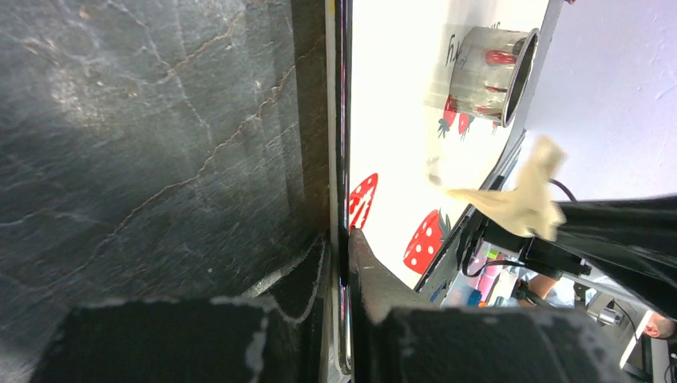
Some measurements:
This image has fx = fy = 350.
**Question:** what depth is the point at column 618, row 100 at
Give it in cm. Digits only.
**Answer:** 61.2

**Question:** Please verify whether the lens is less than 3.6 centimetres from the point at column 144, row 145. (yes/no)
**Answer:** No

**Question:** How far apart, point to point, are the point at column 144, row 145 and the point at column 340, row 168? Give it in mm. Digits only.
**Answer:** 61

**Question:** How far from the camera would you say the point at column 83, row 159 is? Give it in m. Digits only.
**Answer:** 0.065

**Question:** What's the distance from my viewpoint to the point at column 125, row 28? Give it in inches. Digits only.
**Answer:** 2.5

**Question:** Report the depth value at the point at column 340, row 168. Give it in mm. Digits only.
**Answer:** 117

